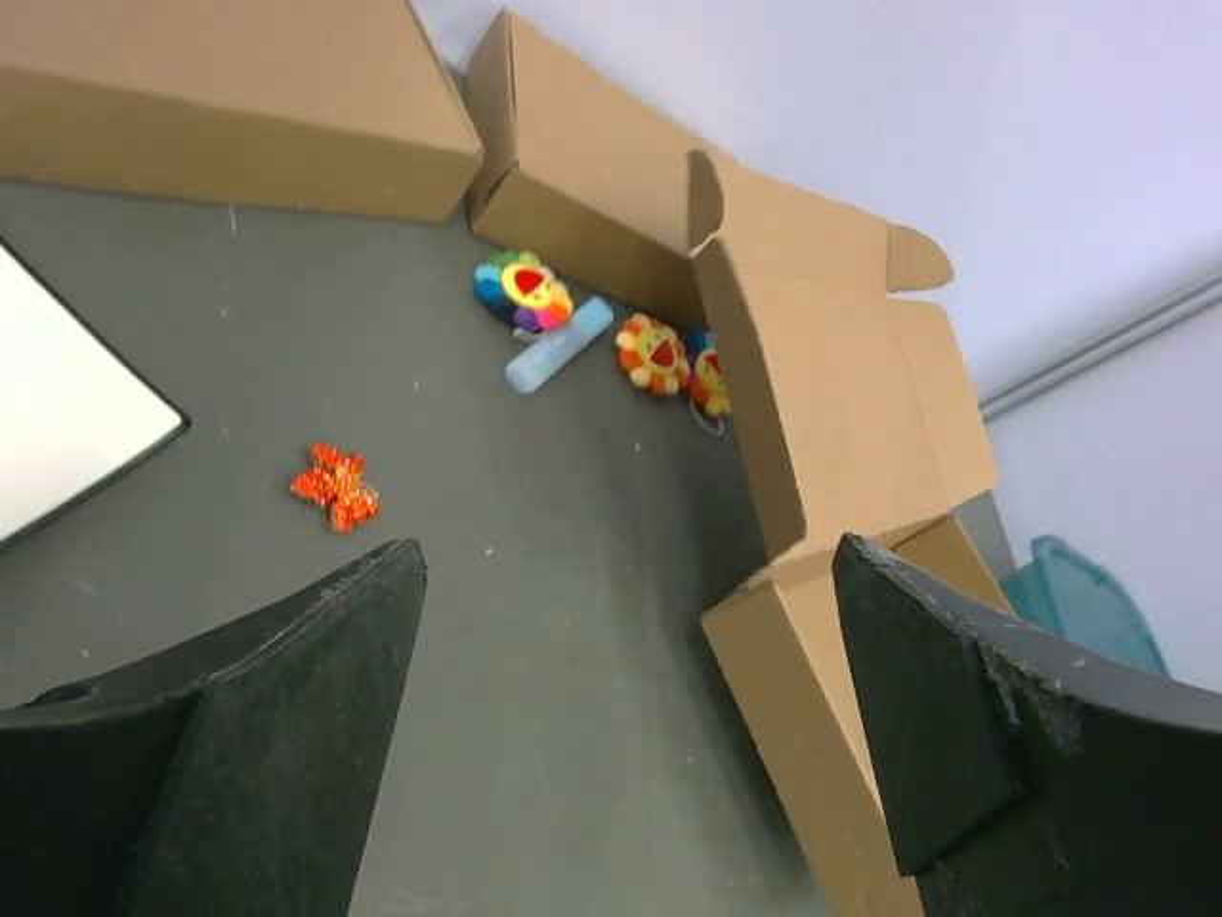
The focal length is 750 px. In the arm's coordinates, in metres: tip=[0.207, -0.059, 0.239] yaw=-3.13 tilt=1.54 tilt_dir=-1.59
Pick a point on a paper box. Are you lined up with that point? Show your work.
Paper box: pixel (277, 104)
Going straight down, the gripper lands at: (265, 782)
Error right in the image ≈ -0.103 m
Error up in the image ≈ 0.296 m
Image right, in the arm's axes = (cos(yaw), sin(yaw)) = (cos(-3.13), sin(-3.13)) = (-1.000, -0.012)
Image up, in the arm's axes = (-sin(yaw), cos(yaw)) = (0.012, -1.000)
Move = error right × image right + error up × image up = -0.103 × (-1.000, -0.012) + 0.296 × (0.012, -1.000) = (0.107, -0.295) m
Goal = tip + move = (0.207, -0.059) + (0.107, -0.295) = (0.314, -0.354) m
Distance to move = √(0.107² + (-0.295)²) = 0.314 m
Lined up (within 0.02 m)? 0.314 ≥ 0.02, so no
